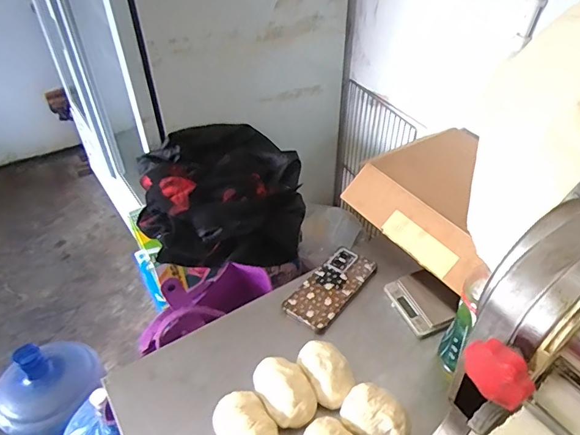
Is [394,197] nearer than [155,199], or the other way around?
[394,197]

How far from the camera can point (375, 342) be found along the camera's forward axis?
2.156 ft

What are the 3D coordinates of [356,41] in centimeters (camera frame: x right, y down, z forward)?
(17.6, -46.4, 116.6)

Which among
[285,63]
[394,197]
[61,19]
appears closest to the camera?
[394,197]

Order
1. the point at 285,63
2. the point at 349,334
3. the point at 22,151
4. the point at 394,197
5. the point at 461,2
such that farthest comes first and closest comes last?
the point at 22,151 > the point at 285,63 > the point at 461,2 > the point at 394,197 > the point at 349,334

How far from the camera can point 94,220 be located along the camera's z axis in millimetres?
1986

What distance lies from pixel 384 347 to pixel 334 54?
800 millimetres

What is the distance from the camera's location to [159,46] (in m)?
0.912

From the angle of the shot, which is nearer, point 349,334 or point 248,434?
point 248,434

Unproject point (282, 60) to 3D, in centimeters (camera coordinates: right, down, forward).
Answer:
(-1.8, -37.6, 107.2)

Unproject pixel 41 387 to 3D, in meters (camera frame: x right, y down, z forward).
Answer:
(-0.557, 0.382, 1.052)

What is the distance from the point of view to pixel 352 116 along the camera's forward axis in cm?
128.4

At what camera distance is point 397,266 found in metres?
0.791

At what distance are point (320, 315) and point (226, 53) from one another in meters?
0.625

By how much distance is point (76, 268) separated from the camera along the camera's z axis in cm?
176.6

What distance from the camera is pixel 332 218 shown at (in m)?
1.093

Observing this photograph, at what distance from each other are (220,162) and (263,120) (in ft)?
0.650

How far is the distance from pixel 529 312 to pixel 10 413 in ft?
3.864

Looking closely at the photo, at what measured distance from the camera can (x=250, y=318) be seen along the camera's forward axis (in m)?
0.693

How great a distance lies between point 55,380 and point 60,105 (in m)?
1.424

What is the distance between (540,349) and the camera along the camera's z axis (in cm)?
27.7

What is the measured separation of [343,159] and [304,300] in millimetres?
755

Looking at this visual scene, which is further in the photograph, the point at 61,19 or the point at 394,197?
the point at 61,19
